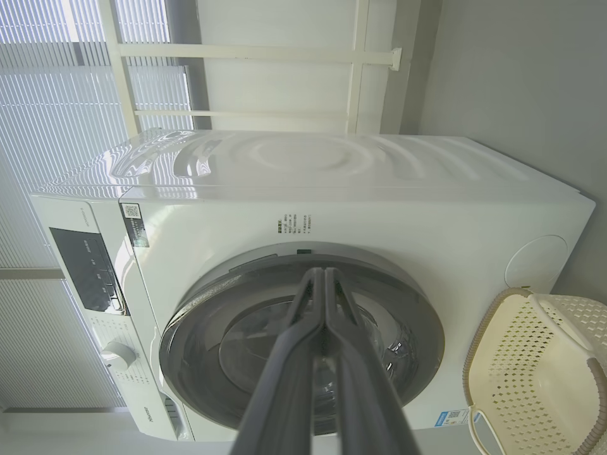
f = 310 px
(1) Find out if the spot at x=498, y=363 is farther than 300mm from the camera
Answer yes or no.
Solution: yes
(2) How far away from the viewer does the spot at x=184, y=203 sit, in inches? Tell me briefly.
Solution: Along the camera's viewing axis, the spot at x=184, y=203 is 15.7in out.
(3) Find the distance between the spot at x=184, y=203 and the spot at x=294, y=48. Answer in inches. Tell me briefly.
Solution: Between the spot at x=184, y=203 and the spot at x=294, y=48, the distance is 31.3in.
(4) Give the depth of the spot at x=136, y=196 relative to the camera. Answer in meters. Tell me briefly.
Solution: From the lens, the spot at x=136, y=196 is about 0.401m away.
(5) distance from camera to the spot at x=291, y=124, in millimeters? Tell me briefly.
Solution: The spot at x=291, y=124 is at a depth of 1076mm.
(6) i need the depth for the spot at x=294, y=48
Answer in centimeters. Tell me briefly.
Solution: The depth of the spot at x=294, y=48 is 97.4cm.
